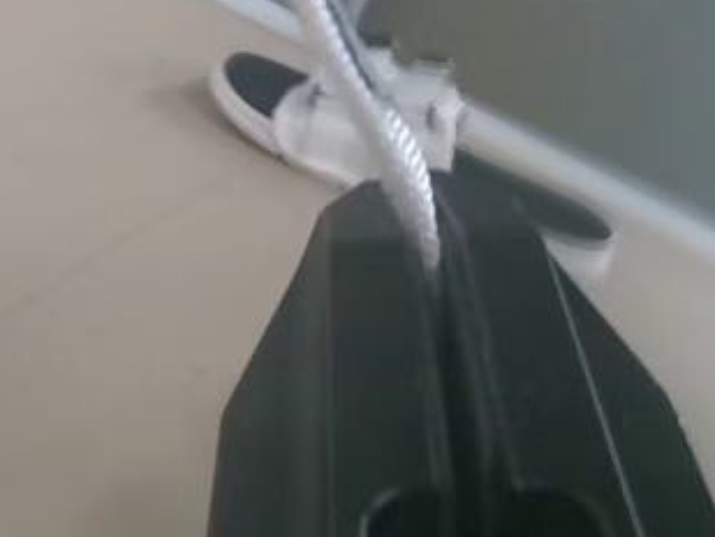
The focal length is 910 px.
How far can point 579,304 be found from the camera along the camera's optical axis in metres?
0.070

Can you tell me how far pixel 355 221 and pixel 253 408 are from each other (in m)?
0.019

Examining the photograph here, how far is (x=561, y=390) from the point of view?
6.5cm

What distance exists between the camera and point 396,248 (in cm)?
7.2

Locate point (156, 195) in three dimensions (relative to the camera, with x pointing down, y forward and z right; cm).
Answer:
(-3.5, 43.0, -9.5)

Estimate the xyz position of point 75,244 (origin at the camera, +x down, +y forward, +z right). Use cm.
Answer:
(-1.0, 36.2, -11.2)

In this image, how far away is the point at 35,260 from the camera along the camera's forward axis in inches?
13.37

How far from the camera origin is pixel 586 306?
70mm

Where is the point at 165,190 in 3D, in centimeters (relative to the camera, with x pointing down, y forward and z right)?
(-3.8, 44.0, -9.3)

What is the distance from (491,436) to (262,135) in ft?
1.538

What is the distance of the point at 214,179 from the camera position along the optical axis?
1.563 feet

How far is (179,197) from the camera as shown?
17.29 inches

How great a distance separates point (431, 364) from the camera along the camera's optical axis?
0.212ft

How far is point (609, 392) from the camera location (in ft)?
0.214
